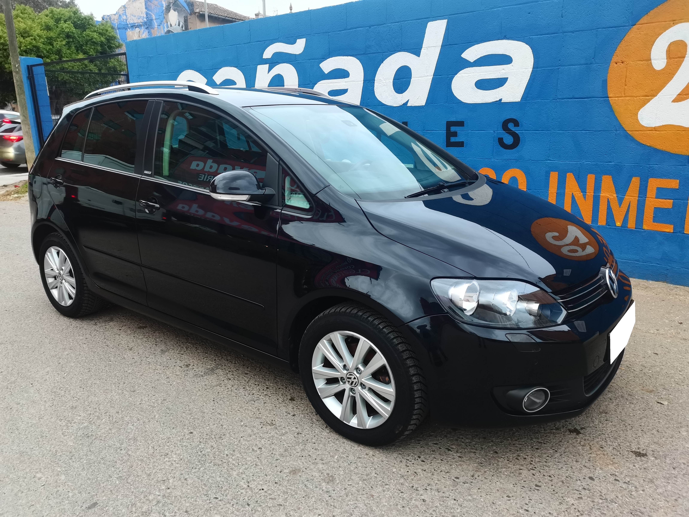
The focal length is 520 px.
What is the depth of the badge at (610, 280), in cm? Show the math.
Edge pixels: (601, 267), (617, 296)
Actual size ≈ 15.1 cm
Size in the image = √((617 − 601)² + (296 − 267)²) = 33 px
Depth = focal length × actual size ÷ size in the image = 520 × 15.1 ÷ 33 = 237.9 cm
